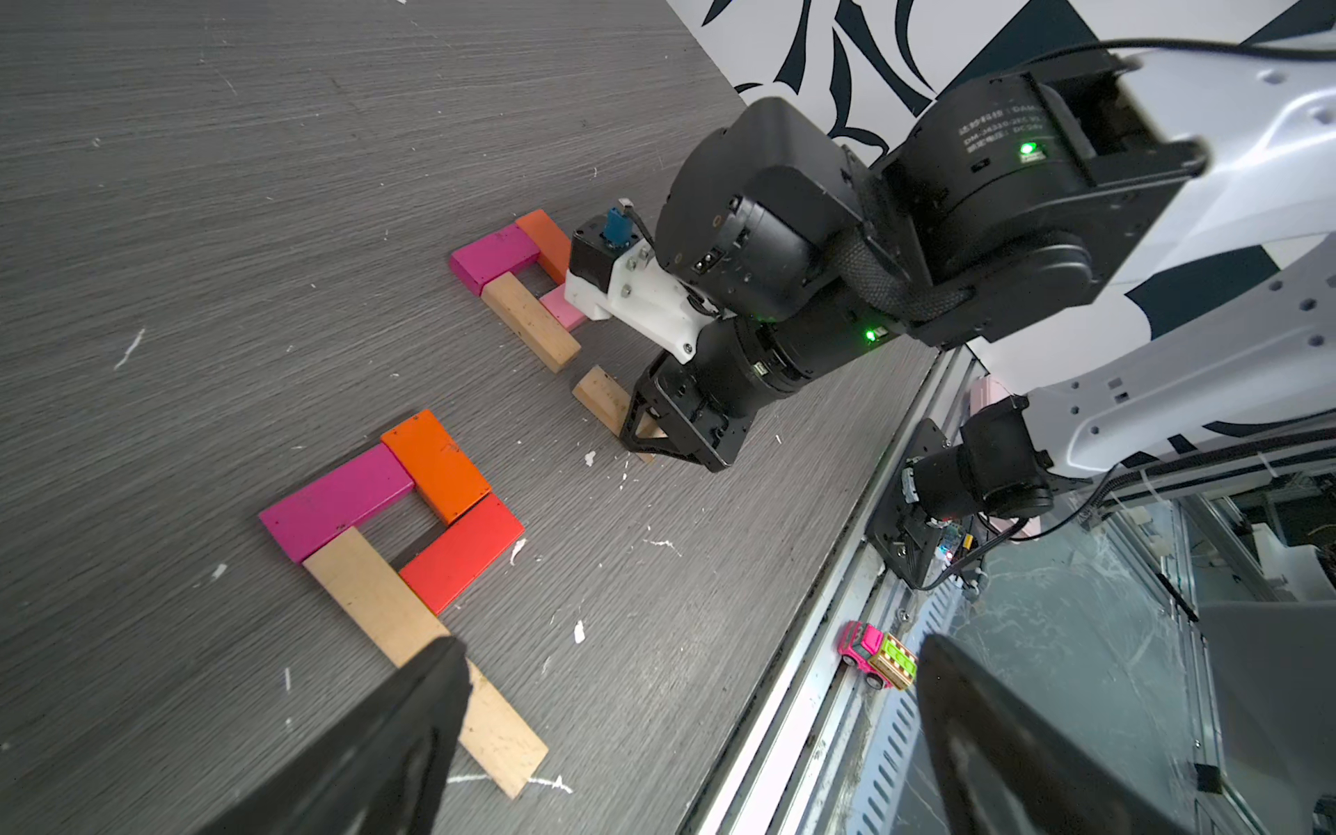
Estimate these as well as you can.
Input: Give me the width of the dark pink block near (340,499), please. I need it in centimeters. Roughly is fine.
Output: 3cm
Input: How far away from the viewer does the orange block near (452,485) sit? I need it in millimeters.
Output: 269mm
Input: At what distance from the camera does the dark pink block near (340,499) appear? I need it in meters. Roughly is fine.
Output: 0.24m
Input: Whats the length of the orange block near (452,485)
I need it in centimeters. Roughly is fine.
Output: 6cm
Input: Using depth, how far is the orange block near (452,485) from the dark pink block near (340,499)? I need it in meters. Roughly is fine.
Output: 0.05m
